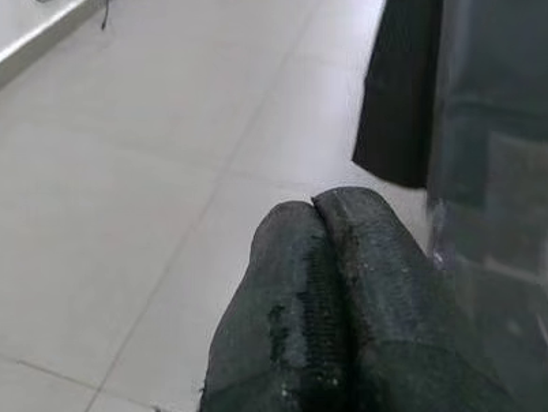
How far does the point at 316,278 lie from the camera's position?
71mm

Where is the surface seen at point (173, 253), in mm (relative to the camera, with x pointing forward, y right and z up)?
(1065, -191, -88)

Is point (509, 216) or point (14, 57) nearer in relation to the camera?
point (509, 216)

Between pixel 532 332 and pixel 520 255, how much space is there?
0.037m

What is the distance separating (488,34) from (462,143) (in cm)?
11.8

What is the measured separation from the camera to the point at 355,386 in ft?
0.207

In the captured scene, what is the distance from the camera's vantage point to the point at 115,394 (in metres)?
0.871

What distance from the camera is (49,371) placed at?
2.935 ft

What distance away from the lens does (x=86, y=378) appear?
88.9 centimetres

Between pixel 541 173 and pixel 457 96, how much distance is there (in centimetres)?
7.2

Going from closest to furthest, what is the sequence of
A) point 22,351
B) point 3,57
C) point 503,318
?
point 503,318
point 22,351
point 3,57

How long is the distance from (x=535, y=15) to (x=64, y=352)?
2.783 ft

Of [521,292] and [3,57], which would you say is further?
[3,57]

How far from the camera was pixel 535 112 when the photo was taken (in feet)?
0.965

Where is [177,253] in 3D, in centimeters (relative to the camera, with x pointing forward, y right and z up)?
(106.6, -18.3, -8.8)

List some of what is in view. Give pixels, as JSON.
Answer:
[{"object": "floor", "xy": [117, 176]}]

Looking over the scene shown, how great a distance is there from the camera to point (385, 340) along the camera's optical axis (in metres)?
0.063

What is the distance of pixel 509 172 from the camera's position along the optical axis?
26.4cm
